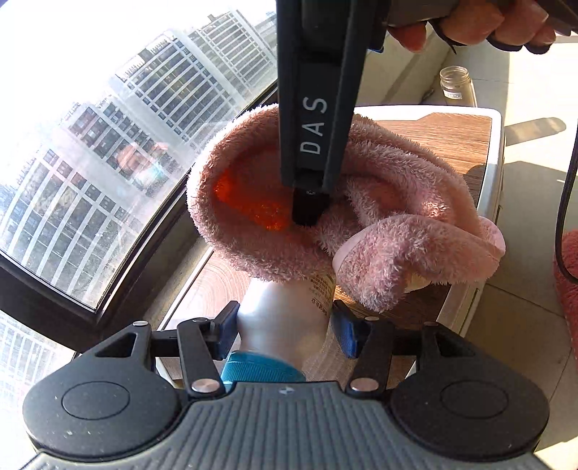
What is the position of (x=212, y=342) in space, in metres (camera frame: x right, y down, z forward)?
(-0.027, 0.037, 0.101)

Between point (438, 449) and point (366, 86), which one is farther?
point (366, 86)

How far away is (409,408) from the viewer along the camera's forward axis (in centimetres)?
5.0

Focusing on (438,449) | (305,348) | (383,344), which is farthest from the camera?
(305,348)

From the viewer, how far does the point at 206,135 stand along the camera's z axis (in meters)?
0.435

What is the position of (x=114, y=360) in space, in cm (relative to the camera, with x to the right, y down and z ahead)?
(-5.0, 3.3, 6.6)

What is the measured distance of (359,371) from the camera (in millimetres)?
70

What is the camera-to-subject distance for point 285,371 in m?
0.109

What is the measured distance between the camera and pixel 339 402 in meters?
0.057

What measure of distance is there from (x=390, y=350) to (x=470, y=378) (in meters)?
0.029

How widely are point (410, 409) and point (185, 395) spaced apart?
0.055 metres

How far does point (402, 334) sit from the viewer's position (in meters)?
0.094

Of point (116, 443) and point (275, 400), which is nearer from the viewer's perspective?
point (116, 443)

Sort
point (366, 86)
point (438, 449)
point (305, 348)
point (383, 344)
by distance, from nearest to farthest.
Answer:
point (438, 449), point (383, 344), point (305, 348), point (366, 86)

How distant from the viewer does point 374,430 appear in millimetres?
47

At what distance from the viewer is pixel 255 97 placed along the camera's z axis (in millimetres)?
462

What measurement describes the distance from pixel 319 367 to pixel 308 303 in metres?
0.089

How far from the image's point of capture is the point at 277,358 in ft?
0.371

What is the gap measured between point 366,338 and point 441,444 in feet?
0.210

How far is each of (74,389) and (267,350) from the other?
82 millimetres

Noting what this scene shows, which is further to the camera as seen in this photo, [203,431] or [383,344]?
[383,344]

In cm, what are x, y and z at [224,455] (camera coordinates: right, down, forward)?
(-1.1, 3.9, 4.1)

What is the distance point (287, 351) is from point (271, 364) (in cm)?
1.1
